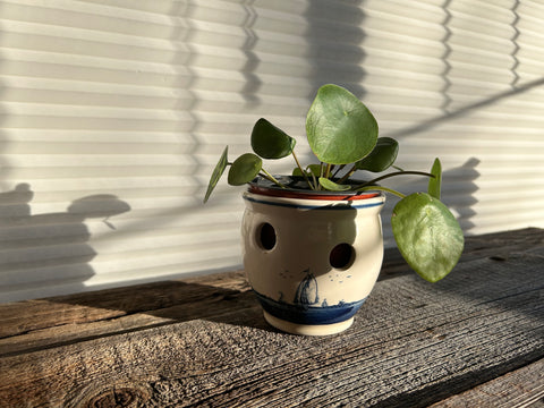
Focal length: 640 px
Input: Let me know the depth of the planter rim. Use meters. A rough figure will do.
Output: 0.55
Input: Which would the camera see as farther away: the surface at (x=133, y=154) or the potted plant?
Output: surface at (x=133, y=154)
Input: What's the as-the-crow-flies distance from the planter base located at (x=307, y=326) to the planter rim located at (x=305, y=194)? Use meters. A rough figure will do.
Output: 0.13
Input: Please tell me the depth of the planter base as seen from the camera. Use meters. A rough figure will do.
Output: 0.59
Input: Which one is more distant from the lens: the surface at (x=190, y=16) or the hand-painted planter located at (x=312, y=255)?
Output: surface at (x=190, y=16)
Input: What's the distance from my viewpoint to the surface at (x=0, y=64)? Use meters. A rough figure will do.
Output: 0.76
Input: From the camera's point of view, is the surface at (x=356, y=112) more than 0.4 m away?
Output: yes
